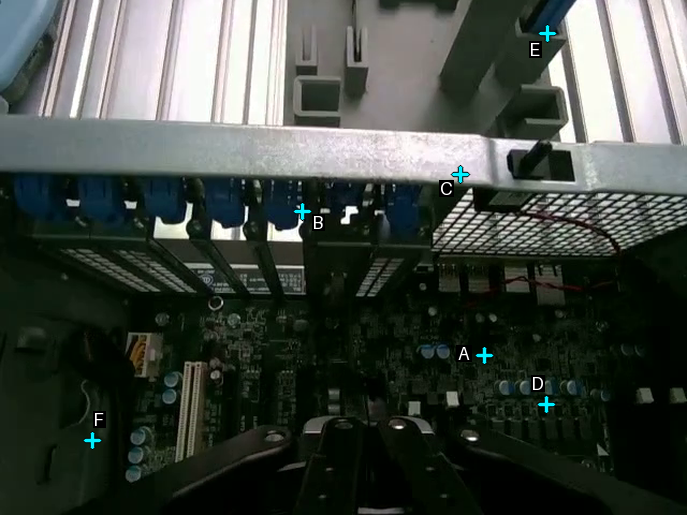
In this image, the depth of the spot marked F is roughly 20.6 centimeters.
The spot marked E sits 29.5 centimeters from the camera.
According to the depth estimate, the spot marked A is 25.5 centimeters from the camera.
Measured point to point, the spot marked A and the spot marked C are 16.7 centimeters apart.
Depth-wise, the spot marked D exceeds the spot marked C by 13.1 centimeters.
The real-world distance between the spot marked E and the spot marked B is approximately 25.7 centimeters.
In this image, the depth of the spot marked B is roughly 15.4 centimeters.
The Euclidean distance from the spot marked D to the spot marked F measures 24.8 centimeters.
